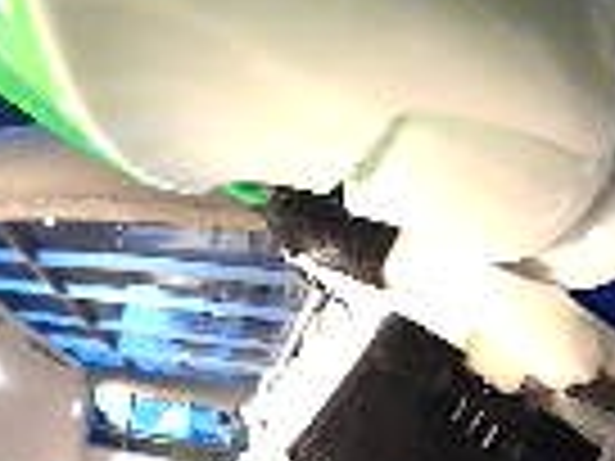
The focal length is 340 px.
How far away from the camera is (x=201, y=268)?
327.2 cm

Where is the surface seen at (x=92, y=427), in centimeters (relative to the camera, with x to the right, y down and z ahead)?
(-397.8, 366.9, 494.0)

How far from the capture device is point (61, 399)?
4315mm

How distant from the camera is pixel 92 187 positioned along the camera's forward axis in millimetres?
1486

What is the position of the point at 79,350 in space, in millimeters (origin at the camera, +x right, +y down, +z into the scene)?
(-3868, 1936, 4784)

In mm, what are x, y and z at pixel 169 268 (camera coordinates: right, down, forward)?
(-1347, 346, 3247)

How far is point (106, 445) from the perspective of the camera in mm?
4782

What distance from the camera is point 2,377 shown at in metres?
3.087

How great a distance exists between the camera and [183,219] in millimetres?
1637

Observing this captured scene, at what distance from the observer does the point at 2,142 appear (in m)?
1.416

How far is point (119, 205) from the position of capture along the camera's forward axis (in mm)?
1558

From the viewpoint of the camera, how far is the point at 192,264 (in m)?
3.262
